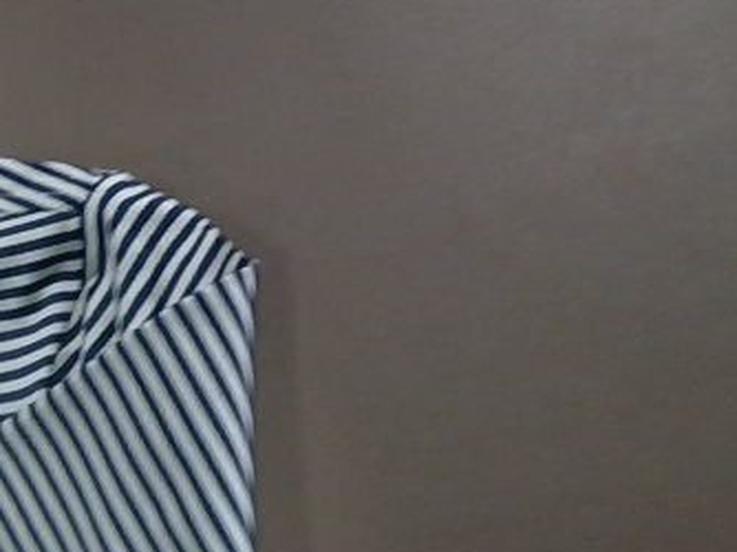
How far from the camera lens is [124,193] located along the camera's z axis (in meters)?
0.290

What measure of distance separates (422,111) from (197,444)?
111 mm

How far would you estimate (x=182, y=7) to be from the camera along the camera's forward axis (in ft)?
1.011

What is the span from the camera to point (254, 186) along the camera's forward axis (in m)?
0.293

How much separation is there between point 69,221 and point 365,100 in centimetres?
9.3

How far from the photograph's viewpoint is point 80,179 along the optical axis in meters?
0.296

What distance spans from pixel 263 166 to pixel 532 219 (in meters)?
0.077

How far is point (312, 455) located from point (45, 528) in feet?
0.260

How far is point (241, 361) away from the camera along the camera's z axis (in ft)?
0.922

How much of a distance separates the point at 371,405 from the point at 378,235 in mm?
46

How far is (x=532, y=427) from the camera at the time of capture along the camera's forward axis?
0.267 meters

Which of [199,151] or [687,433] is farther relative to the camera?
[199,151]

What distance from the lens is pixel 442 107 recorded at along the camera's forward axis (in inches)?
11.30

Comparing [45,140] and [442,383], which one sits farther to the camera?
[45,140]

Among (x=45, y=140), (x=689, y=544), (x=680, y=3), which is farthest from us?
(x=45, y=140)

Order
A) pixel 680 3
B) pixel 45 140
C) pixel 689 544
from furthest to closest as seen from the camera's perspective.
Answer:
pixel 45 140
pixel 680 3
pixel 689 544

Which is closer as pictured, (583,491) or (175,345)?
(583,491)

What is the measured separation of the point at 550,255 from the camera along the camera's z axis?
0.274 metres

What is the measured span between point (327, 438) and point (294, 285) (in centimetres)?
4.3

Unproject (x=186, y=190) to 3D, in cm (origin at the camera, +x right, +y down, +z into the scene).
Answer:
(-5.4, -2.5, 29.7)

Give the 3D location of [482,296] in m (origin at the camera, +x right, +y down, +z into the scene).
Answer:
(0.030, 0.005, 0.275)

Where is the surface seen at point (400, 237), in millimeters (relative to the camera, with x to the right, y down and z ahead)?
(9, -11, 282)

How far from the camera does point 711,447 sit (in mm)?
259
